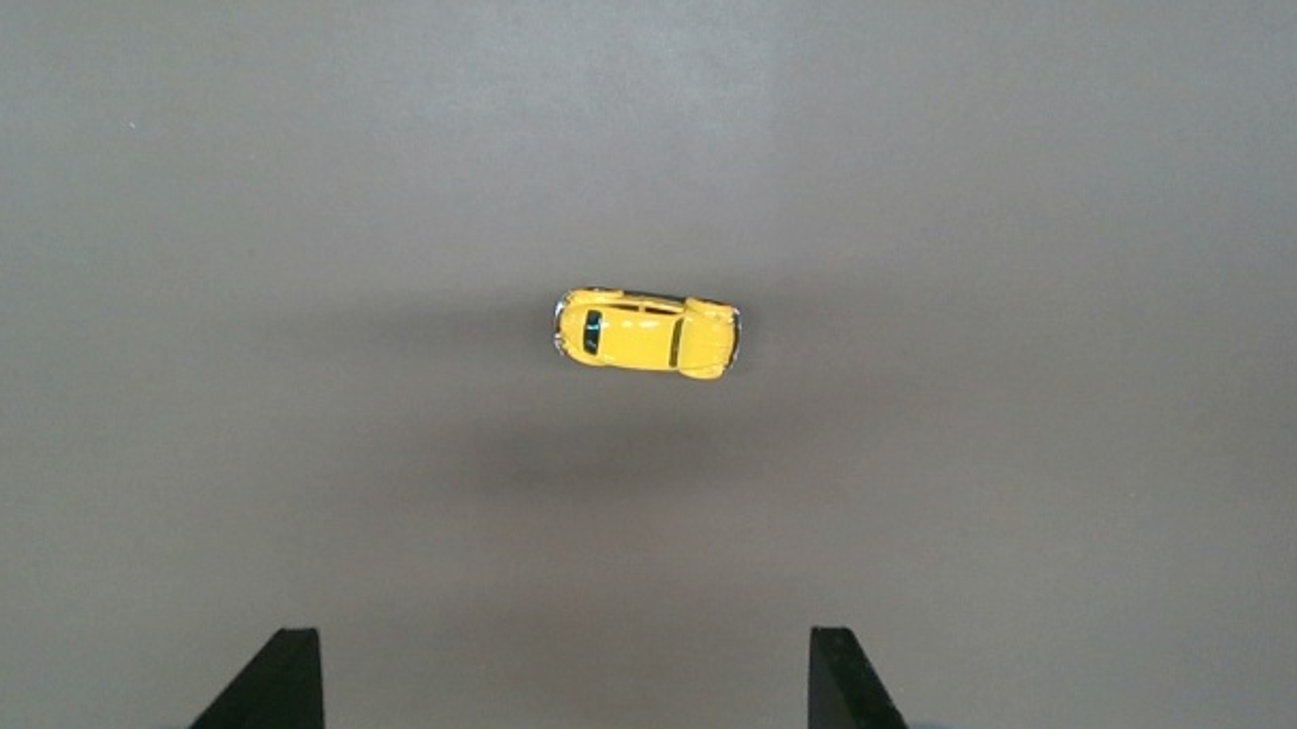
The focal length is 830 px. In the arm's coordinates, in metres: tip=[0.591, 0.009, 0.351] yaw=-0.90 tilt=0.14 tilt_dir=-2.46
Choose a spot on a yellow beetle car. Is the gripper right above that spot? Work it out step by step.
Yellow beetle car: pixel (605, 328)
Where the gripper would land: (600, 307)
Error right in the picture ≈ 0.002 m
Error up in the picture ≈ -0.012 m
Picture right, in the arm's axes = (cos(yaw), sin(yaw)) = (cos(-0.90), sin(-0.90)) = (0.622, -0.783)
Picture up, in the arm's axes = (-sin(yaw), cos(yaw)) = (0.783, 0.622)
Move = error right × picture right + error up × picture up = 0.002 × (0.622, -0.783) + (-0.012) × (0.783, 0.622) = (-0.008, -0.009) m
New position = tip + move = (0.591, 0.009) + (-0.008, -0.009) = (0.583, 0.000) m
Length of the move = √((-0.008)² + (-0.009)²) = 0.012 m
Lined up (within 0.02 m)? 0.012 < 0.02, so yes
